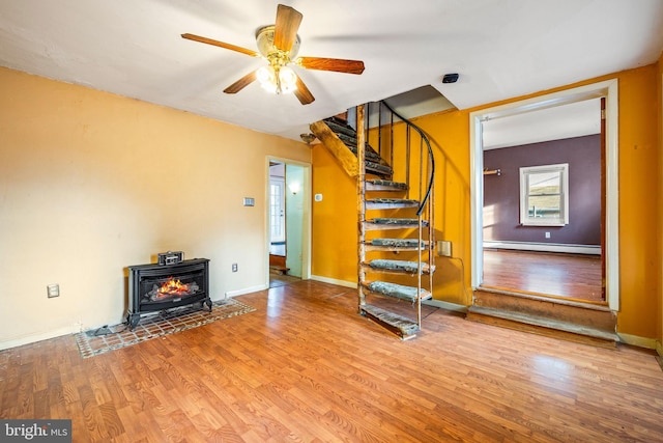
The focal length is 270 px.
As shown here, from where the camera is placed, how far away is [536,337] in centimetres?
262

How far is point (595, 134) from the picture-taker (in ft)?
18.3

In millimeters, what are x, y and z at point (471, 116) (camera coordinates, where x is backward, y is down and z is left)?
(-3242, -1256, -1685)

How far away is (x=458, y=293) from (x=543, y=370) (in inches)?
52.3

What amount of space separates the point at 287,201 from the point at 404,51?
375cm

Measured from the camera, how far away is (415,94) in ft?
11.8

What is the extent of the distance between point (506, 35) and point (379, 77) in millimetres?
1001

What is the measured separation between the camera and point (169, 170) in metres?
3.31

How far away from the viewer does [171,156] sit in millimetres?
3318

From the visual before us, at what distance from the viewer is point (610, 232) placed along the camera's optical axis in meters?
2.51

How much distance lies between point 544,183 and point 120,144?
7.92 metres

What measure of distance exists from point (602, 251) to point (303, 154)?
412cm

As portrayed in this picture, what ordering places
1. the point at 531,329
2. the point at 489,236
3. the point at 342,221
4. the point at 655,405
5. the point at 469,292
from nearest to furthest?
the point at 655,405 → the point at 531,329 → the point at 469,292 → the point at 342,221 → the point at 489,236

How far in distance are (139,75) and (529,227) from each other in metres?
7.80

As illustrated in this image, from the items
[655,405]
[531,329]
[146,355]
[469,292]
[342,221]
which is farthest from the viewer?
[342,221]

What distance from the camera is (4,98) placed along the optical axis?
235 cm

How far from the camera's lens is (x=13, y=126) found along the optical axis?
238 cm

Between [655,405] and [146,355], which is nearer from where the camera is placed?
[655,405]

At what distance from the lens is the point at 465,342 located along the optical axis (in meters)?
2.52

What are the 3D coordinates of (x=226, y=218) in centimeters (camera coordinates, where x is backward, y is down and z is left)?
(-386, -4, 150)

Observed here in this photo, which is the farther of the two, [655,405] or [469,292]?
[469,292]

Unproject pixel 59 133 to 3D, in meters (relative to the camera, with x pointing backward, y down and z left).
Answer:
(-2.59, -0.85, 2.61)

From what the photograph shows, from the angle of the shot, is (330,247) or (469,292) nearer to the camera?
(469,292)
